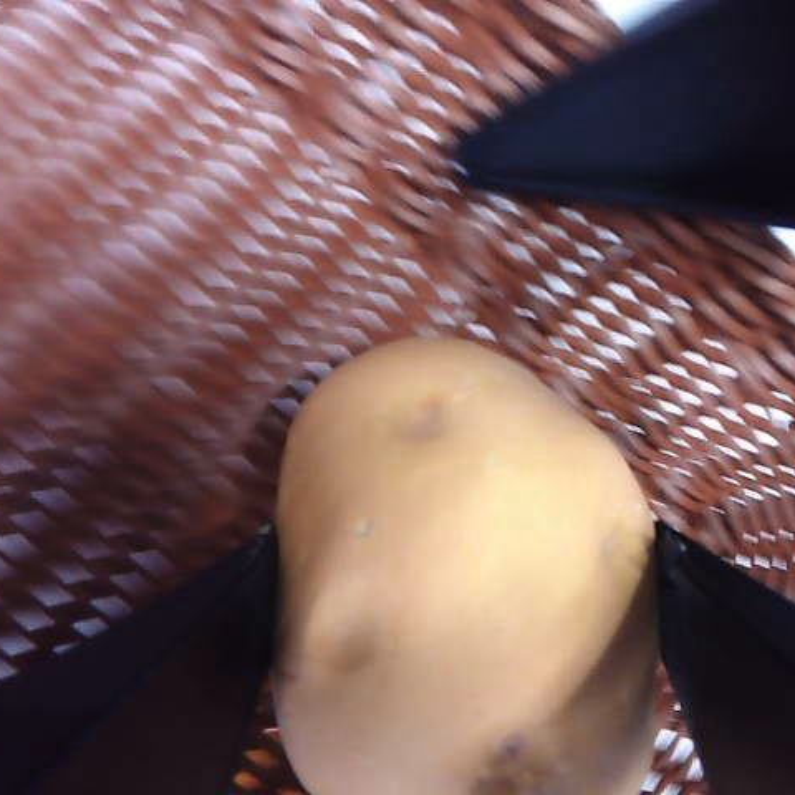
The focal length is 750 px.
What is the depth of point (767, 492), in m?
0.203
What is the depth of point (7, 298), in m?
0.154
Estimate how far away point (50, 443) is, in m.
0.156
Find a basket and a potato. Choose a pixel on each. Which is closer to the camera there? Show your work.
Basket: pixel (194, 202), depth ~ 16.2 cm
Potato: pixel (466, 525), depth ~ 10.7 cm
Depths: 10.7 < 16.2
Closer to the camera: potato
